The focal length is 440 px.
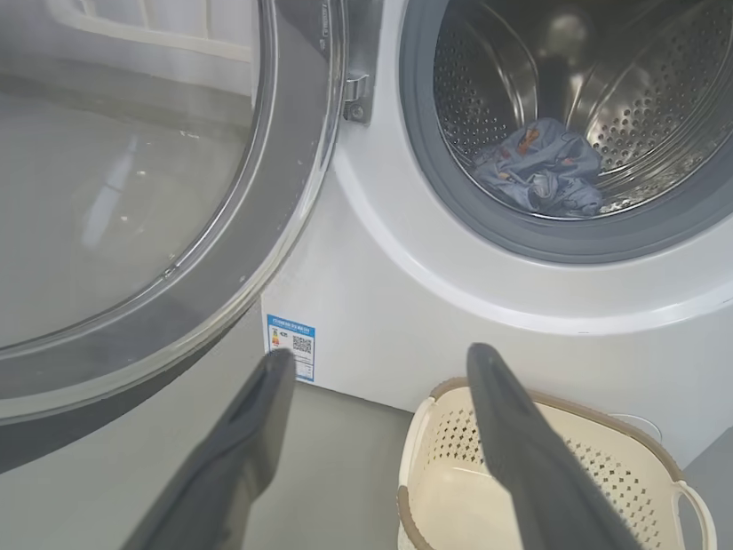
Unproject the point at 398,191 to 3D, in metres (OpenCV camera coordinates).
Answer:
(0.032, -0.080, 0.416)

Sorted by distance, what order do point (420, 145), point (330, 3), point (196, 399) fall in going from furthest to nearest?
point (196, 399)
point (420, 145)
point (330, 3)

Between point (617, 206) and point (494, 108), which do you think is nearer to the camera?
point (617, 206)

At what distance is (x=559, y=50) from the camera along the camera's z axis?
1.950 feet

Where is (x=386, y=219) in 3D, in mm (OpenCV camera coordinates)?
(22, -56, 434)

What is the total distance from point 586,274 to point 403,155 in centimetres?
21.4

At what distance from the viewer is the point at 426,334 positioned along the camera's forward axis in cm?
48.7

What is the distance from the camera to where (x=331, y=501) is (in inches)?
19.23

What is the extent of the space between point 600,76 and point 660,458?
50.4cm

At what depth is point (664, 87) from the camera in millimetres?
564

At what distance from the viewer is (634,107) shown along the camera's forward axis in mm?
586

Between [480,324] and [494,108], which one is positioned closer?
[480,324]

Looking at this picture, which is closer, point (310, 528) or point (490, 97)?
point (310, 528)

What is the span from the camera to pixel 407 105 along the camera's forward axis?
1.214 feet

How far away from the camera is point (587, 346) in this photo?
1.424ft

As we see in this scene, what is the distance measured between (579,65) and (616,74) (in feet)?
0.169

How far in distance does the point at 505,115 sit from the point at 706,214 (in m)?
0.362

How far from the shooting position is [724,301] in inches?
14.57

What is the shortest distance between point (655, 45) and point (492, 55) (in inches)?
8.39

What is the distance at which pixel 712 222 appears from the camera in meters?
0.351

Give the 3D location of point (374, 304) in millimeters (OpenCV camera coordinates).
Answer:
(10, 34, 483)

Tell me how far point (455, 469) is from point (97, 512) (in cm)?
40.4

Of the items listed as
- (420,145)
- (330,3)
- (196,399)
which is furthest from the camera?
(196,399)
